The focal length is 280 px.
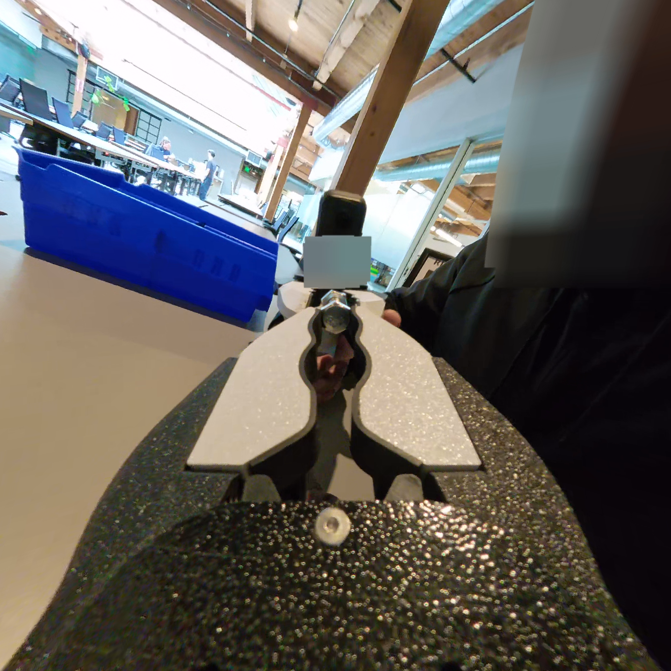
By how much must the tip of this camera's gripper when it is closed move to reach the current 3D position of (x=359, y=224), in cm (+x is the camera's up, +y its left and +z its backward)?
(9.8, -2.4, -12.9)

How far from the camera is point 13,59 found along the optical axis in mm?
4464

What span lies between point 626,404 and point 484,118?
3.46 metres

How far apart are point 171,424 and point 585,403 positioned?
1.036ft

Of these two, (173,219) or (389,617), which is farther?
(173,219)

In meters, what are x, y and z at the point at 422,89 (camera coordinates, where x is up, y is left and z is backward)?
(3.455, -1.221, -3.957)

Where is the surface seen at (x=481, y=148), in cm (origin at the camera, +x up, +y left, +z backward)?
(226.8, -176.9, -340.5)

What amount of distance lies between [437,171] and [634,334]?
13.672 ft

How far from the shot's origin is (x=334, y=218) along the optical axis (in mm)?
267

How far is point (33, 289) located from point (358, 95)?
4586 millimetres

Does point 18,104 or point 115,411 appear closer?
point 115,411

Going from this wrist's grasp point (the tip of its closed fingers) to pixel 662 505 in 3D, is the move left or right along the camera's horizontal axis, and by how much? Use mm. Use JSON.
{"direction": "right", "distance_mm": 225}

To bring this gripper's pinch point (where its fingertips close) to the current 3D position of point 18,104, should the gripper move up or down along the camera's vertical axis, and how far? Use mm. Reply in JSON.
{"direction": "up", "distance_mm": 2798}

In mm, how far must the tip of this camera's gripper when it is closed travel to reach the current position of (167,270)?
315

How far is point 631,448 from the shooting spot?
0.697 feet

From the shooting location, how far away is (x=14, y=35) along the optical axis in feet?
14.67

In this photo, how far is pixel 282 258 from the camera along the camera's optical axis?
1314 millimetres

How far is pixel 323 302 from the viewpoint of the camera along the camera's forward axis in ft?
0.48

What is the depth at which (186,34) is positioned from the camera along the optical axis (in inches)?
185.44

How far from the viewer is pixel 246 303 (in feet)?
1.30

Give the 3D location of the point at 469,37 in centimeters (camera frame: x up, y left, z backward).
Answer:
(326.1, -147.2, -308.5)

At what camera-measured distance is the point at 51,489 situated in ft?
0.44

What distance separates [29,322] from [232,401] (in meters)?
0.26

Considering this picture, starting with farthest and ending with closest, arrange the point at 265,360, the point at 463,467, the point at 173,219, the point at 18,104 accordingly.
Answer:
the point at 18,104 → the point at 173,219 → the point at 265,360 → the point at 463,467

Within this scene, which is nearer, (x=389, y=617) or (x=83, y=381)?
(x=389, y=617)

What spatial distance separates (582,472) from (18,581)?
350mm

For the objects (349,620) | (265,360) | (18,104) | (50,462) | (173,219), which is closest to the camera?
(349,620)
